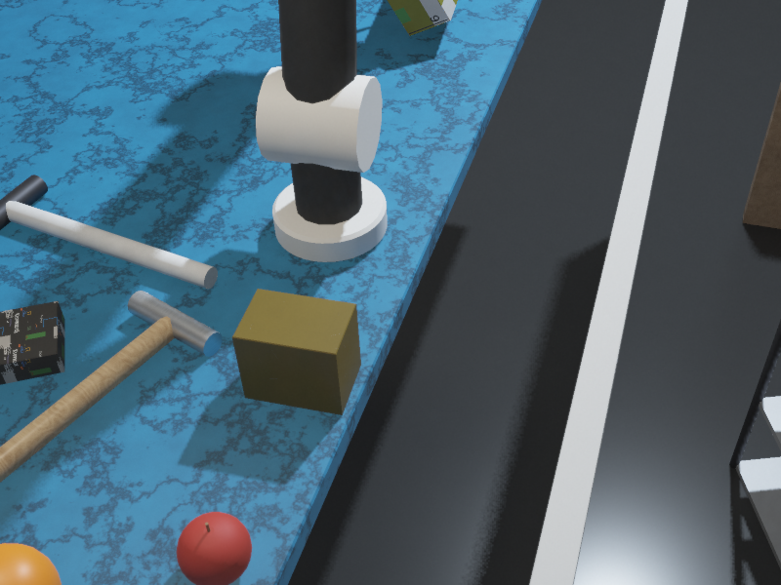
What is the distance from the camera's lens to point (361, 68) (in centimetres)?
135.5

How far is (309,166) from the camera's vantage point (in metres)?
0.990

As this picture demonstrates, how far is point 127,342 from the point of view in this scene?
0.968 m

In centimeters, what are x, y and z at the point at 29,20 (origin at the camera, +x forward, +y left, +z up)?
(149.8, 57.4, 43.3)

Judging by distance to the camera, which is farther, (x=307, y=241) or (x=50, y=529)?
(x=307, y=241)

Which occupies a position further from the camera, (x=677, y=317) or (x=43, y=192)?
(x=677, y=317)

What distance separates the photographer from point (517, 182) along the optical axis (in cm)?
245.1

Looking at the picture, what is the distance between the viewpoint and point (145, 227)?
110.5 centimetres

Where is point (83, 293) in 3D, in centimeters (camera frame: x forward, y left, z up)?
(102.4, 33.4, -0.2)

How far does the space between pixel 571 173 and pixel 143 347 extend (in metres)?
1.744

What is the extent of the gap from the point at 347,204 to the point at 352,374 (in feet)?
0.713

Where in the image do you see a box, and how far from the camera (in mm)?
(298, 351), 840 mm

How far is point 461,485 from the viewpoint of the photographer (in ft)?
5.808

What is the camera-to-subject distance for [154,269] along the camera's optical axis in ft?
3.392

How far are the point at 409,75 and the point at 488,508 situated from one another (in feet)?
2.701

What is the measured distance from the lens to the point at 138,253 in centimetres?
103.6

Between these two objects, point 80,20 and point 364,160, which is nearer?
point 364,160

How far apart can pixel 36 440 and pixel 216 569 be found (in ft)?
0.783
